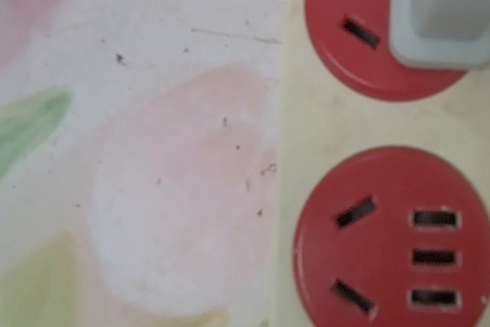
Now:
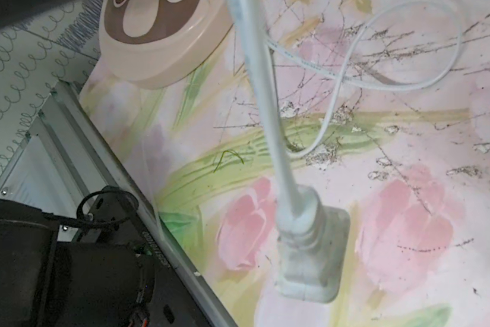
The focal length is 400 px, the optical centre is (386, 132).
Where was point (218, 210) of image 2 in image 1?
out of view
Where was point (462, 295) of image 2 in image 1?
[95, 68]
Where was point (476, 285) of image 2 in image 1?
[123, 48]
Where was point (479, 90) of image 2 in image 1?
out of view
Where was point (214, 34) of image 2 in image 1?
out of view
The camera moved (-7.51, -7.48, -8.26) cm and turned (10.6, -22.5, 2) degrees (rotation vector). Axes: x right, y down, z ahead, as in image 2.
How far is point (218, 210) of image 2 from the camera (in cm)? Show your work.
Same point in image 1: out of view, so can't triangulate
Estimated depth ≈ 32.0 cm
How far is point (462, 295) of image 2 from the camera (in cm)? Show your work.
Same point in image 1: (95, 68)
Lens distortion: small, but non-square pixels can throw off triangulation
Estimated depth ≈ 22.1 cm
